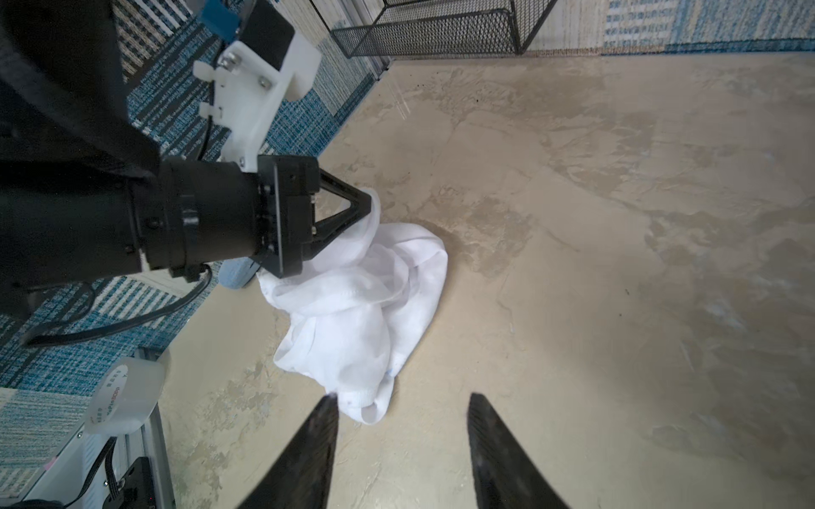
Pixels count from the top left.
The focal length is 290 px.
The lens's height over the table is 0.270 meters.
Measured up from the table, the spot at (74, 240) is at 0.241 meters.
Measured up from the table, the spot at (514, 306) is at 0.000 meters.
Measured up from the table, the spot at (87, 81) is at 0.269 meters.
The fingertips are 0.175 meters off the table.
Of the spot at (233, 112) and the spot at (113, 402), the spot at (113, 402) is lower.
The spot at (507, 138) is 0.000 meters above the table.
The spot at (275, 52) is 0.227 meters above the table.
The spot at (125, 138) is 0.251 meters above the table.
